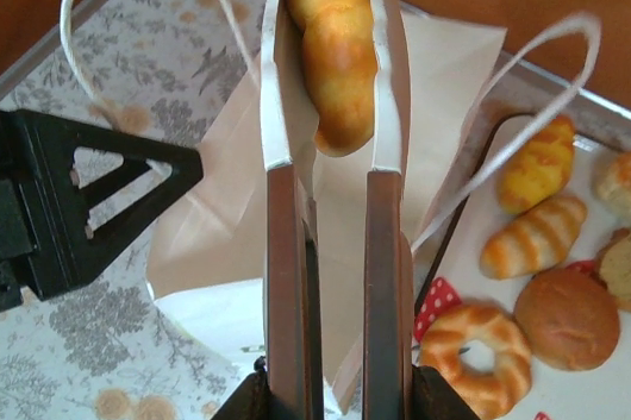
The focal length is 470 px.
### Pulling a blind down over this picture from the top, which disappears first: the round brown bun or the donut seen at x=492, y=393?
The round brown bun.

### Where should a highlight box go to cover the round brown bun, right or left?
Right.

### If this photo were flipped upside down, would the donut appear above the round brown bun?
Yes.

